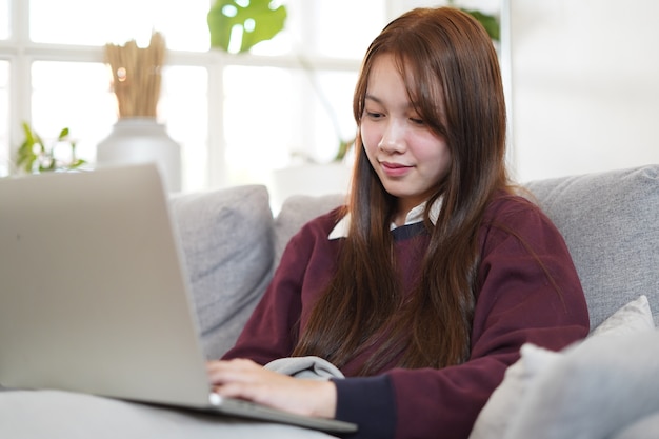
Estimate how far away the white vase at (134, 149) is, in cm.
301.4
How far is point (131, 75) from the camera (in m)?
3.053
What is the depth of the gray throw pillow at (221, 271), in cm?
181.3
